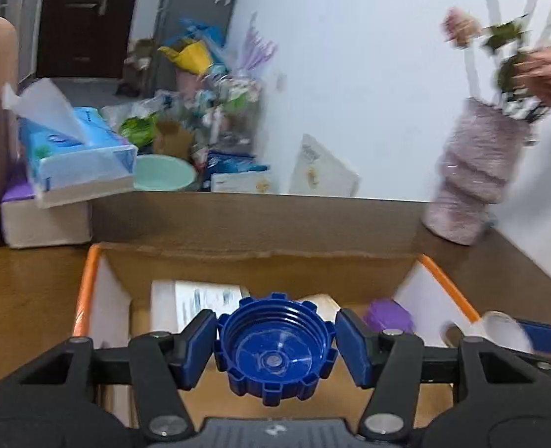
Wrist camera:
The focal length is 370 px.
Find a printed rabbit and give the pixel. I can't answer that: there isn't a printed rabbit in the photo.
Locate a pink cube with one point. There isn't a pink cube in this view.
